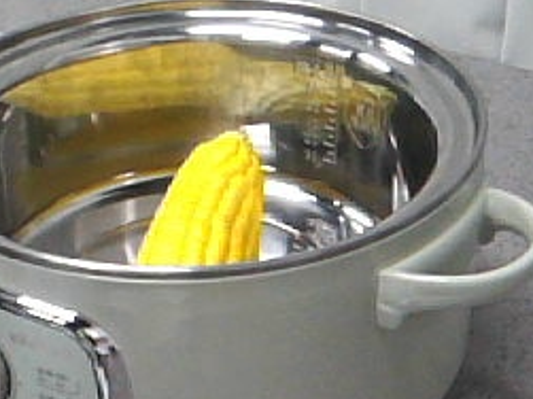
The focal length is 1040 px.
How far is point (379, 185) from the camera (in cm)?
49.5
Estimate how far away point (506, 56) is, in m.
0.753
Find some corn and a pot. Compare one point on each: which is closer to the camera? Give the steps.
Corn: at (207, 223), depth ~ 43.6 cm
Pot: at (249, 383), depth ~ 36.7 cm
Depths: 36.7 < 43.6
Answer: pot
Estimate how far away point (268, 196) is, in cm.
52.5
